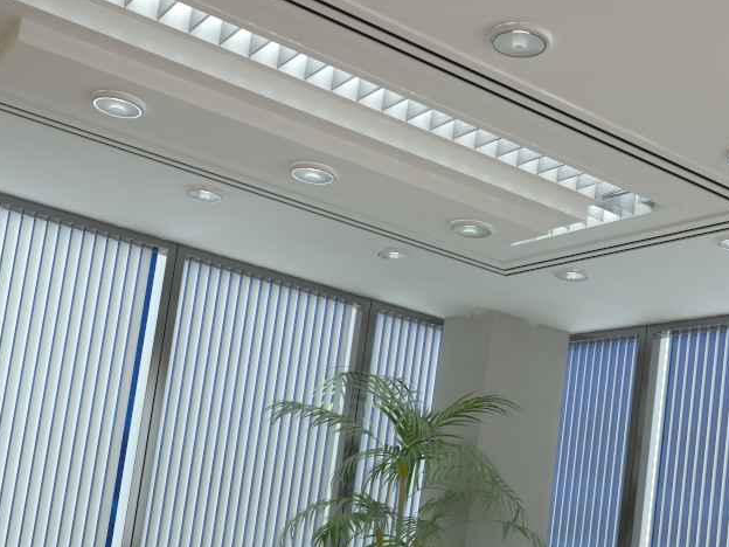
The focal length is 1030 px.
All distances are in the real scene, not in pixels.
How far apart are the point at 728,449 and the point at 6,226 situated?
4.95 metres

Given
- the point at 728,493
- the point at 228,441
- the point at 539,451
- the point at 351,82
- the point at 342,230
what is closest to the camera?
the point at 351,82

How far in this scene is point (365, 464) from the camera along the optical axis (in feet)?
26.0

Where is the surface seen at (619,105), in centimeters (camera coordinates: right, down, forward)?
(101, -65, 422)

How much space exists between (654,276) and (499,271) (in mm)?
963

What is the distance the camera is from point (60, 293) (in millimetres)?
6793

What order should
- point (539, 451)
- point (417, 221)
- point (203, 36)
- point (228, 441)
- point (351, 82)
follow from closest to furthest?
point (203, 36) → point (351, 82) → point (417, 221) → point (228, 441) → point (539, 451)

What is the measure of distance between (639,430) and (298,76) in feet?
13.9

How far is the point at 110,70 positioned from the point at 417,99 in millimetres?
1234

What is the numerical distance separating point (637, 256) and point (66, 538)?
398 cm

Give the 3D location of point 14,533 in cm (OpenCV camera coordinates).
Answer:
(-222, 163, 634)

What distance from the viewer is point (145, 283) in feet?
23.3

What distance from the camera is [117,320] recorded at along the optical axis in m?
6.98

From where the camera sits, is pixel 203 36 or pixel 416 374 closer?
pixel 203 36

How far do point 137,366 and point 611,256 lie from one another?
321cm

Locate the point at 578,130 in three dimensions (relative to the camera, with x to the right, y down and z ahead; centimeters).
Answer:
(90, -59, 448)

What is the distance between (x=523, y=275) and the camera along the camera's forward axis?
672 cm

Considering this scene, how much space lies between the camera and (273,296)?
762 cm

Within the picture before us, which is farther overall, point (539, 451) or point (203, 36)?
point (539, 451)

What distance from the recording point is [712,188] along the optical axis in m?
4.89

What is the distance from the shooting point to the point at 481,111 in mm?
4447

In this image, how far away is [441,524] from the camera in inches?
300

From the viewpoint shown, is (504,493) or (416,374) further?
(416,374)
